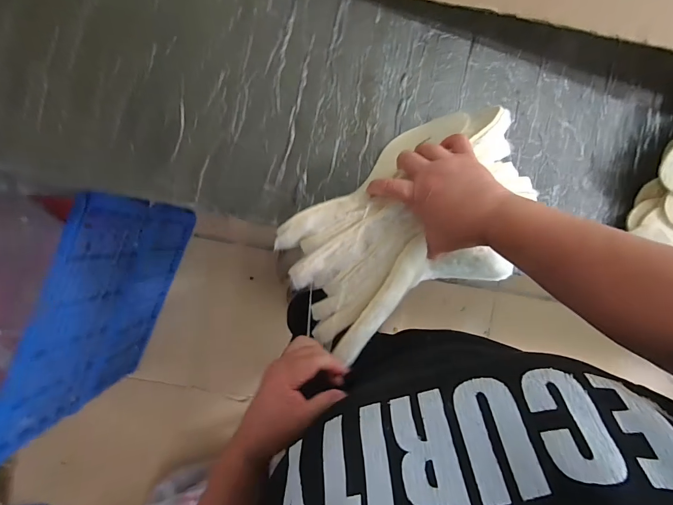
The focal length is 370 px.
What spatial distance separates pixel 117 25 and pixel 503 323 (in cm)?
129.1

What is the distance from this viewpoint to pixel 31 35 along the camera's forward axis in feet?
1.469

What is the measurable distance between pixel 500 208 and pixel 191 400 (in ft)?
3.824

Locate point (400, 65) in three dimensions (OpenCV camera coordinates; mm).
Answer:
(85, -246, 494)

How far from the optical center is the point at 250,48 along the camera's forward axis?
0.479 m

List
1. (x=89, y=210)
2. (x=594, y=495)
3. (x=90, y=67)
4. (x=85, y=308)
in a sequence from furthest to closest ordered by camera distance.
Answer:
1. (x=85, y=308)
2. (x=89, y=210)
3. (x=90, y=67)
4. (x=594, y=495)

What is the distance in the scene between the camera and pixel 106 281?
844 mm

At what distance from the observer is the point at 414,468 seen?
0.211m

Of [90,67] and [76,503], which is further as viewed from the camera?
[76,503]

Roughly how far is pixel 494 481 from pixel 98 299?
895 millimetres

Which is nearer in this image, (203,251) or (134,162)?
(134,162)

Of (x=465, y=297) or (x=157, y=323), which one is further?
(x=465, y=297)

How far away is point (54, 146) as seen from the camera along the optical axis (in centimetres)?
45.8

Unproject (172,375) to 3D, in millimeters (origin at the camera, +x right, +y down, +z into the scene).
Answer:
(-523, 391, 1177)

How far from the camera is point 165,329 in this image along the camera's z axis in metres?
1.196

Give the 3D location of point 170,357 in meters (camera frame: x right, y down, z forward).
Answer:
(-0.532, 0.338, 1.184)

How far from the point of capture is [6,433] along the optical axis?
0.681 metres

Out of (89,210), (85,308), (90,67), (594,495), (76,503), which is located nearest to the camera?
(594,495)

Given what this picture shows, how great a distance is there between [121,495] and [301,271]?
1.311 metres

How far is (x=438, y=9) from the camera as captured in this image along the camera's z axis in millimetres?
496

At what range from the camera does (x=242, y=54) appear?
479 millimetres

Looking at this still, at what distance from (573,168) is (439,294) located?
3.133 ft

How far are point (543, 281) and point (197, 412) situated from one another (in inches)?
45.92
